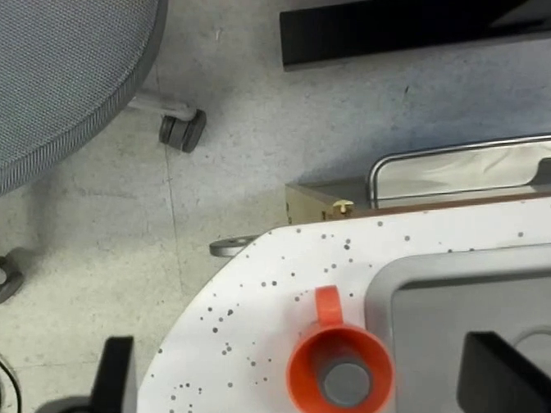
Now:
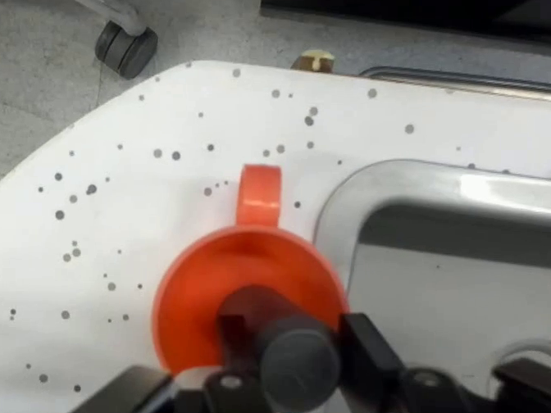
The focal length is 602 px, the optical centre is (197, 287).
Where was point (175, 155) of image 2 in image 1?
[273, 283]
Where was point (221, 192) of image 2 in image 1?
[305, 297]
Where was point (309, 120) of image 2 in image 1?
[346, 247]
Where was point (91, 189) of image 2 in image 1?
[230, 312]
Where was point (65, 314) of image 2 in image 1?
[229, 384]
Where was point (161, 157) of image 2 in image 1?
[266, 286]
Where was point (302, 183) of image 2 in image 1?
[352, 283]
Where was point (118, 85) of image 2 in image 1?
[181, 158]
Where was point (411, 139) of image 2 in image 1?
[409, 244]
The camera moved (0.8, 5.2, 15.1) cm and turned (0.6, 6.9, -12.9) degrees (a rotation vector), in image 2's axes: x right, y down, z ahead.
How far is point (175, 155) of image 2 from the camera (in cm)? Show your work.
Same point in image 1: (273, 283)
Lens distortion: small
Corrected for the turn = (273, 283) rotated by (-0.6, -6.9, 12.9) degrees = (199, 298)
Disparity in y = 298 - 155 = 143 px
Pixels from centre = 298 - 287 = 11 px
Depth = (focal length * move down - pixels from centre * move ahead) / disparity = (602 * 5.2 - 11 * 15.1) / 143 = (3130.4 - 166.1) / 143 = 2964.3 / 143 = 20.7 cm
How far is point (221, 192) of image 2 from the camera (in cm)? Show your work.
Same point in image 1: (305, 297)
Lens distortion: small
Corrected for the turn = (305, 297) rotated by (-0.6, -6.9, 12.9) degrees = (226, 319)
Disparity in y = 319 - 192 = 127 px
Pixels from centre = 319 - 287 = 32 px
Depth = (focal length * move down - pixels from centre * move ahead) / disparity = (602 * 5.2 - 32 * 15.1) / 127 = (3130.4 - 483.2) / 127 = 2647.2 / 127 = 20.8 cm
